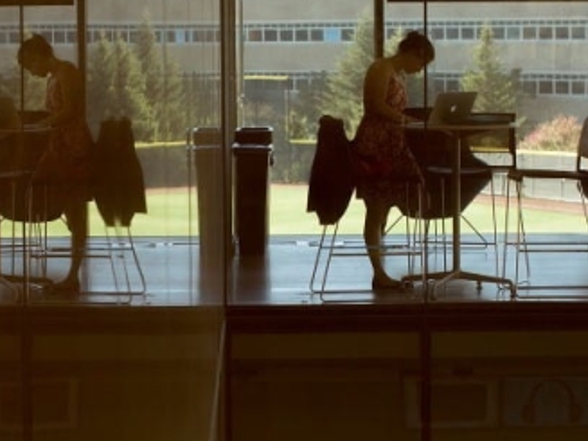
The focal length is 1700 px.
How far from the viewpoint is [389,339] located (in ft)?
32.1

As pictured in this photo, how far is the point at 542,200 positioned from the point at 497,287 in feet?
4.98

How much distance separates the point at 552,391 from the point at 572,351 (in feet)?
0.85

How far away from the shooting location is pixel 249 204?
12.8 m

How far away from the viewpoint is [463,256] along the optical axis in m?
11.7

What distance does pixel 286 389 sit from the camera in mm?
9722

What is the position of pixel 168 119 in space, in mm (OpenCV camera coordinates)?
(-164, -131, 2222)

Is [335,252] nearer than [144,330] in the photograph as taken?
No

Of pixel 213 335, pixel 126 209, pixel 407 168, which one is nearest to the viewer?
pixel 126 209

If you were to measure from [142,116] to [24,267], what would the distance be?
1051 mm

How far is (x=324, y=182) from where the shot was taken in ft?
30.9

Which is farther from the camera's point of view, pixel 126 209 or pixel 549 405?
pixel 549 405

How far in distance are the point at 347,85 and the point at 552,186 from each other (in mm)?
2373

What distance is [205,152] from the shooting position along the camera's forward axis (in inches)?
176

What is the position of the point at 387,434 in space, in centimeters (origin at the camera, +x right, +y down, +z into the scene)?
(56, 128, 1017)

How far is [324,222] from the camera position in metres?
9.73

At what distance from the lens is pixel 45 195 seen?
2.52ft

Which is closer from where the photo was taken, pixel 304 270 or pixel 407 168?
pixel 407 168

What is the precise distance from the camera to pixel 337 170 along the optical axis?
370 inches

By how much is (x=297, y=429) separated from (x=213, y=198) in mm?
4142

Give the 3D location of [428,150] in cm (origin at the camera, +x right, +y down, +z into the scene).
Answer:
(78, -40, 994)

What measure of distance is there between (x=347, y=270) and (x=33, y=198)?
10.5 meters

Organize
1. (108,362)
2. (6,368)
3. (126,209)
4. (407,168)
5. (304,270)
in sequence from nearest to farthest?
(6,368), (108,362), (126,209), (407,168), (304,270)
